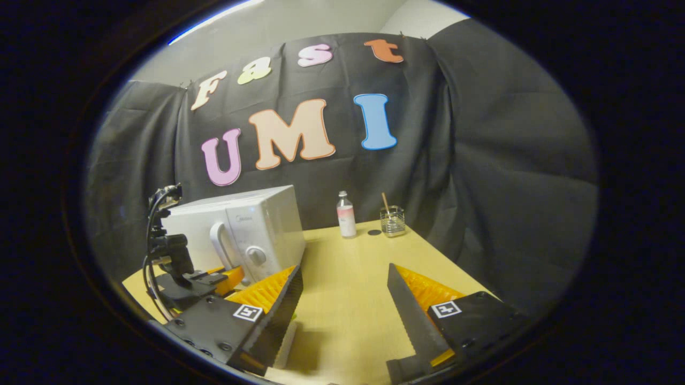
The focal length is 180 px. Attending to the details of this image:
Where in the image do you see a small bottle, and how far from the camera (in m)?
(346, 213), 0.622 m

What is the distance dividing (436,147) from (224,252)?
0.902 m

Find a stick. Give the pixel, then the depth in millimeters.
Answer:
[385,202], 658 millimeters

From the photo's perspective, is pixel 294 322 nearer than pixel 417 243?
Yes

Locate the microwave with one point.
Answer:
[251,224]

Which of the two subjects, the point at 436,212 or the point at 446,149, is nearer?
the point at 446,149

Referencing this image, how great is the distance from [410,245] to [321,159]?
0.512 m

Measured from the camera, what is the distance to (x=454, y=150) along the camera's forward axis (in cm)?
70.9

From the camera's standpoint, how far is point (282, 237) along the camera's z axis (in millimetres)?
353

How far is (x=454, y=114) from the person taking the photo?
633mm

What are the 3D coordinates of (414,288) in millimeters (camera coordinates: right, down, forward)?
(49, 72, 97)

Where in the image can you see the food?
[286, 345]

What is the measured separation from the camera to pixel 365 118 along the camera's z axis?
0.678 meters

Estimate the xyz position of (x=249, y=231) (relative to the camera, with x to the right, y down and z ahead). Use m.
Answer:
(-0.179, 0.072, 0.281)

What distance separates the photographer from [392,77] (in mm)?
633

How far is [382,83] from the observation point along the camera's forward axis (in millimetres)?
640

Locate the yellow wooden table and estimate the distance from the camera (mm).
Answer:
(348,278), 377 mm

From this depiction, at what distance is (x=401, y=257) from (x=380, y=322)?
249mm

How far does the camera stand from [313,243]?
2.050 feet

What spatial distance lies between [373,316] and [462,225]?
0.778 m

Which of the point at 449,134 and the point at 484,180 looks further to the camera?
the point at 449,134

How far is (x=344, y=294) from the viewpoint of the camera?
1.028 ft
